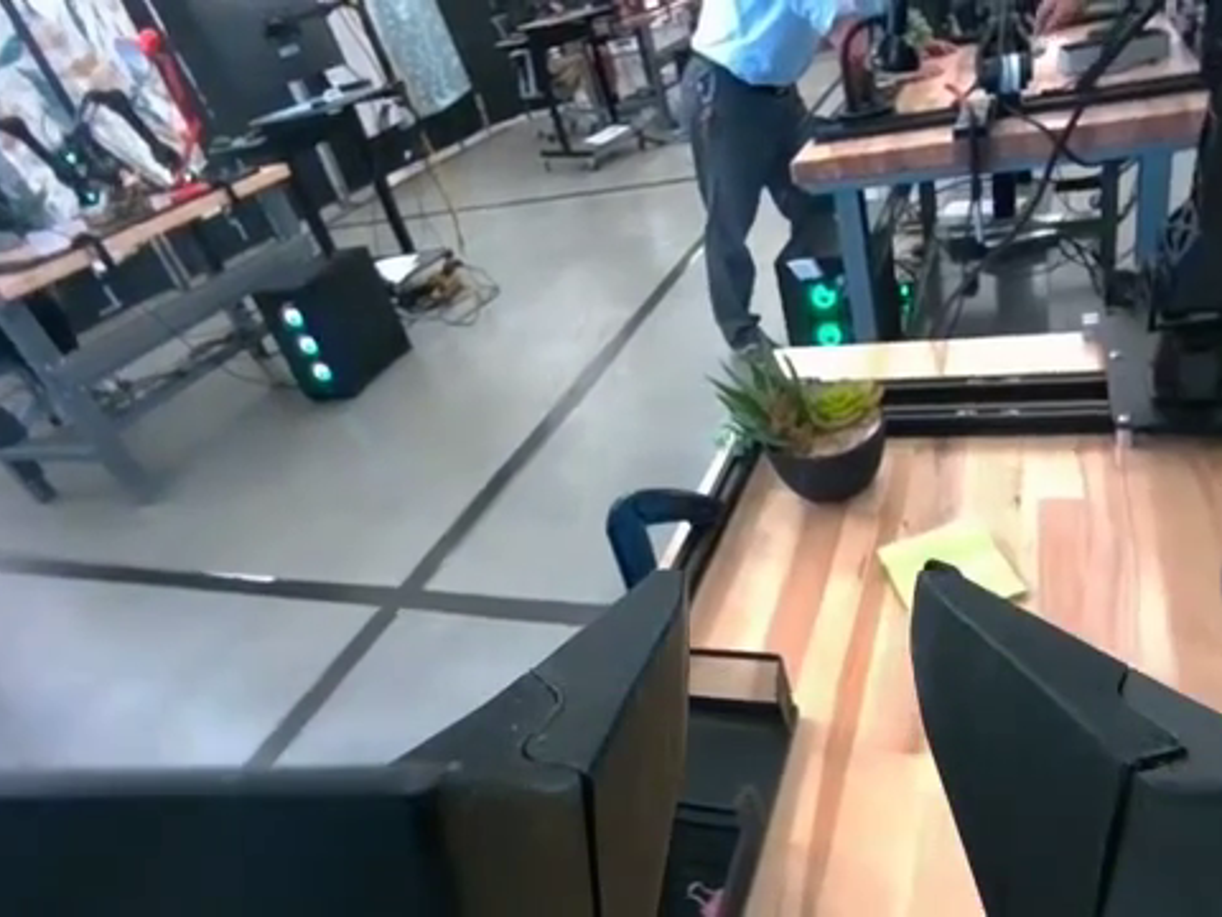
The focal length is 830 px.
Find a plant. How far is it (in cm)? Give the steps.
Location: (795, 416)
Opposite edges: (717, 380), (864, 430)
Span in pixels = √((864 - 717)² + (430 - 380)²) = 155 px
Real span ≈ 12.6 cm
Depth = focal length · real span / span in pixels = 830 · 12.6 / 155 = 67.5 cm
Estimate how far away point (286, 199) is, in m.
3.575
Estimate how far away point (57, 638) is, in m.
2.324
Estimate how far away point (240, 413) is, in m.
3.426
